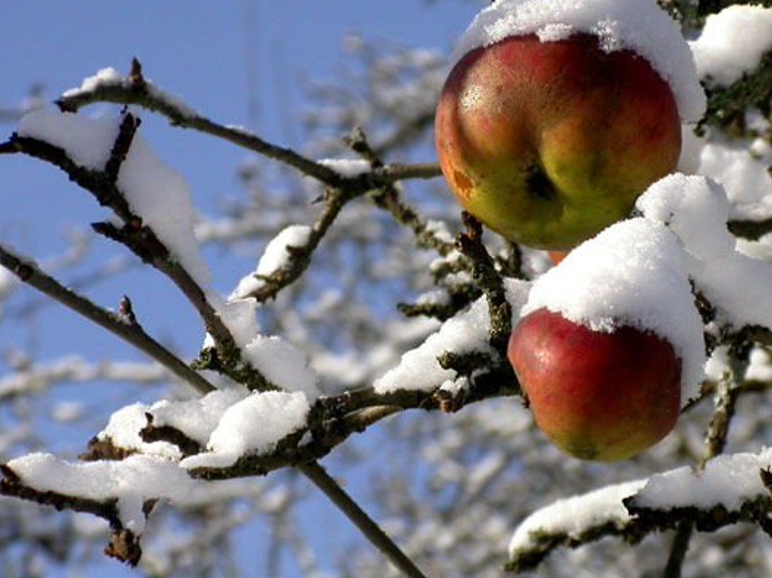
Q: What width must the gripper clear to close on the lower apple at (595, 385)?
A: Close to 5.1 centimeters.
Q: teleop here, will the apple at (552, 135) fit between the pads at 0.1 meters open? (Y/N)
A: Y
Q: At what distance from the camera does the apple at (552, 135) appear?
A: 46.7 centimeters from the camera.
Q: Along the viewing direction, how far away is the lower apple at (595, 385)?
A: Maybe 41.3 centimeters.
